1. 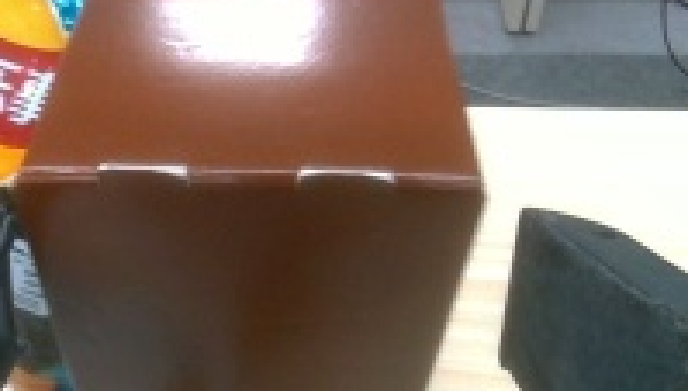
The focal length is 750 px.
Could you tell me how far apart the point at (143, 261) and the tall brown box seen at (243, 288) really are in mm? 13 millimeters.
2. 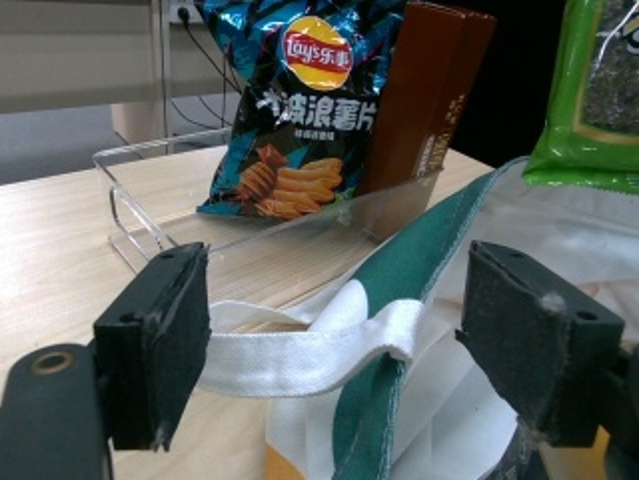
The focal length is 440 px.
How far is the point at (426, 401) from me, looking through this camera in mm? 261 millimeters.
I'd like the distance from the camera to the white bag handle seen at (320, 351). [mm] 156 millimeters.
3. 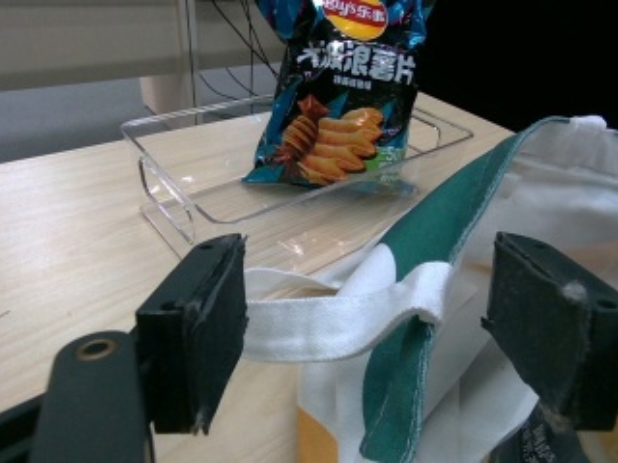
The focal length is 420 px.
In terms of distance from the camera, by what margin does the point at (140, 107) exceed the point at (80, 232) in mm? 1782 millimeters.
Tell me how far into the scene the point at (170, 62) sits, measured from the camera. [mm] 1577 millimeters.
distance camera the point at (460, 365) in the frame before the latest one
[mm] 284 millimeters.
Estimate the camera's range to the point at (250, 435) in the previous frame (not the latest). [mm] 238 millimeters.
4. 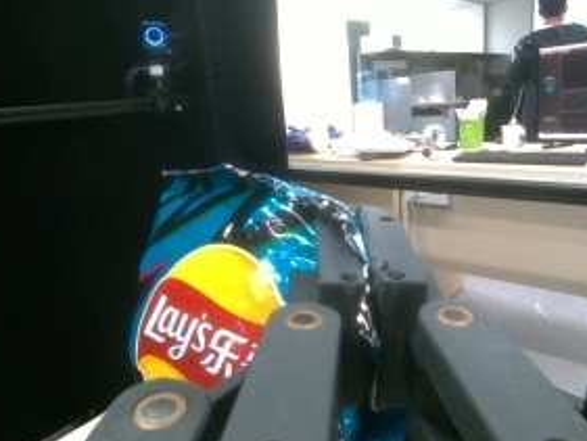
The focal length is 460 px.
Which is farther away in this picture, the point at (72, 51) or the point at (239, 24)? The point at (239, 24).
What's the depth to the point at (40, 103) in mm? 1221 millimeters.
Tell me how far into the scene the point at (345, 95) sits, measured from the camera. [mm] 4094 millimeters.
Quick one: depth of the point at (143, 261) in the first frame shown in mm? 92 millimeters.
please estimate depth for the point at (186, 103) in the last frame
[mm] 1478 millimeters.
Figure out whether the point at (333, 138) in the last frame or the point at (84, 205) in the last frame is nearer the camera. The point at (84, 205) in the last frame.
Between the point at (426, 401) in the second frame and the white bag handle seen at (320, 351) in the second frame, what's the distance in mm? 135 millimeters.
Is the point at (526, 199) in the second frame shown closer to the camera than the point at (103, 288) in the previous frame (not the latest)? Yes.
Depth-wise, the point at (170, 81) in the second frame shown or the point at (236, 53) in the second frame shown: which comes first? The point at (236, 53) in the second frame shown.
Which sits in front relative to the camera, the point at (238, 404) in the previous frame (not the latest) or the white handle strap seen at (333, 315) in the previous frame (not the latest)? The white handle strap seen at (333, 315) in the previous frame (not the latest).
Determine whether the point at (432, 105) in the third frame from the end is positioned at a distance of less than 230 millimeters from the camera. No.
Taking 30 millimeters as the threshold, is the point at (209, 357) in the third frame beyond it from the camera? Yes.
